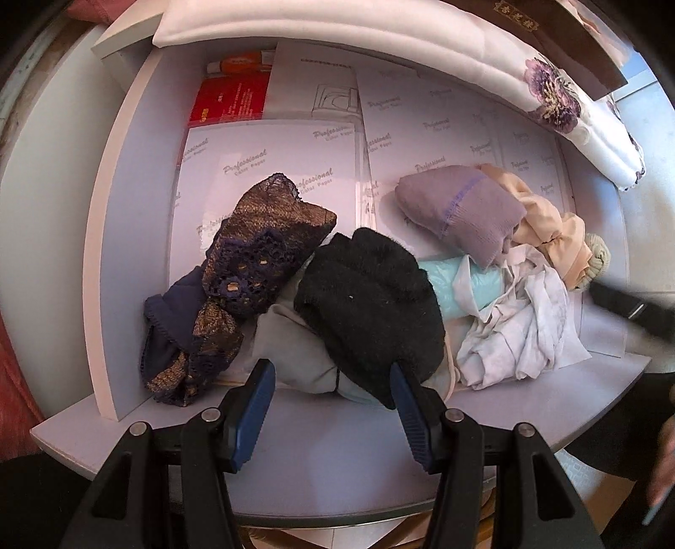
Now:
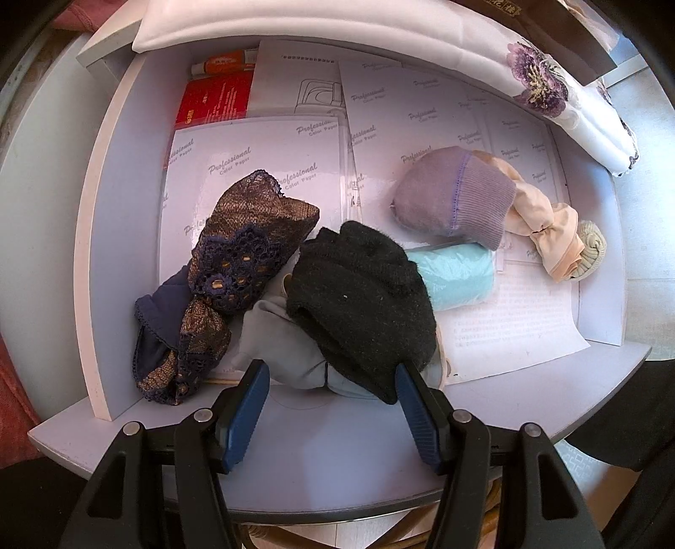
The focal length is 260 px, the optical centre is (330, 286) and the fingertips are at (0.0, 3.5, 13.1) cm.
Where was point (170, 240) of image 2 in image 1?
[181, 239]
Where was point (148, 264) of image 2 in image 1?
[159, 264]
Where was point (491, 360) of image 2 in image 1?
[496, 368]
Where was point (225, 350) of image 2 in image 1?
[237, 353]
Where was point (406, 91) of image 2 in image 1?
[422, 101]
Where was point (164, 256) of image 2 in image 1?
[174, 256]
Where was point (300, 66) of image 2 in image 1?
[317, 70]
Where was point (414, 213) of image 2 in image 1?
[425, 221]
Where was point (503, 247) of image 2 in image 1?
[512, 257]
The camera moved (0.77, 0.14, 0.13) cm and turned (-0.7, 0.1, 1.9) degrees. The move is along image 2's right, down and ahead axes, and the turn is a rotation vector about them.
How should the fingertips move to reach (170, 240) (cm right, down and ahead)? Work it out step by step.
Same point in image 1: (181, 239)
Lens distortion: too large to triangulate
Estimated depth ≈ 15.3 cm
Right of the camera ≈ -11.1 cm
Down from the camera ≈ -3.2 cm
Offset = (right, down, depth) - fingertips = (-11.1, -3.2, 15.3) - (0.0, 3.5, 13.1) = (-11.1, -6.7, 2.2) cm
Between the fingers? no
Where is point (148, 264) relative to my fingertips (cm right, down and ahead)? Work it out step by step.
Same point in image 1: (159, 264)
Lens distortion: too large to triangulate
Estimated depth ≈ 14.2 cm
Right of the camera ≈ -12.1 cm
Down from the camera ≈ -1.4 cm
Offset = (right, down, depth) - fingertips = (-12.1, -1.4, 14.2) - (0.0, 3.5, 13.1) = (-12.1, -4.9, 1.1) cm
Between the fingers? no
